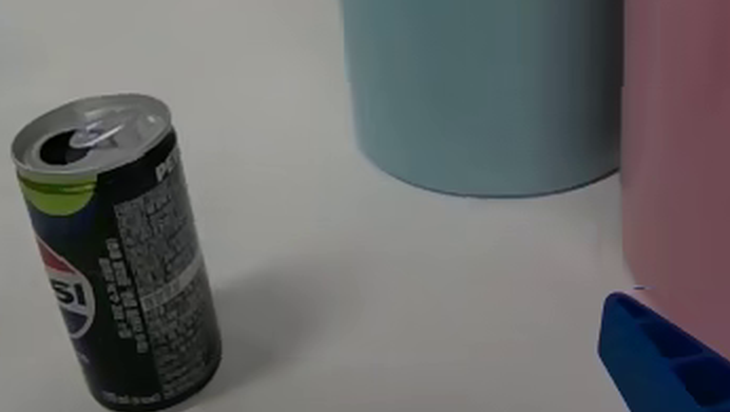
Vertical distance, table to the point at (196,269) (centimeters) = 4.9
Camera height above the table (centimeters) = 22.4
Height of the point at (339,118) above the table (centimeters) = 0.0
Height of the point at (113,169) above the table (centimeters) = 10.1
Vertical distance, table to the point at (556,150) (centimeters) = 2.4
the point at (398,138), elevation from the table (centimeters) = 2.4
